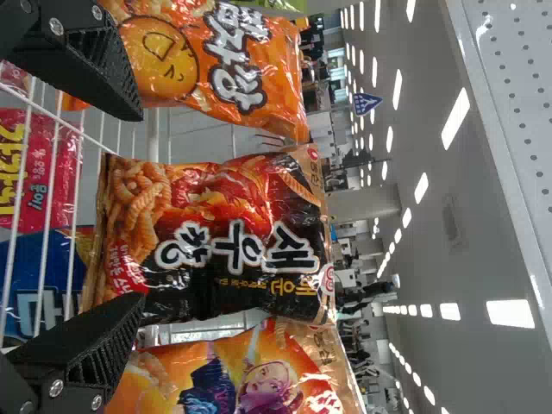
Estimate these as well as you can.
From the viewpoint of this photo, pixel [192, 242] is 26.7cm away.
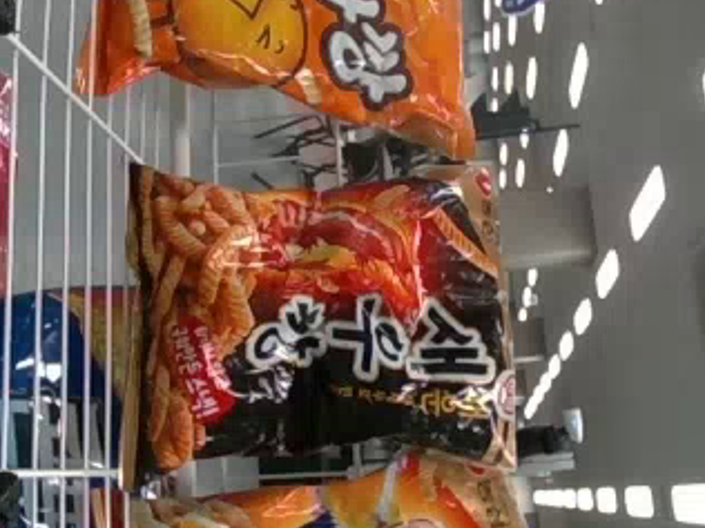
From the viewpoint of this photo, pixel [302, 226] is 46.5cm away.
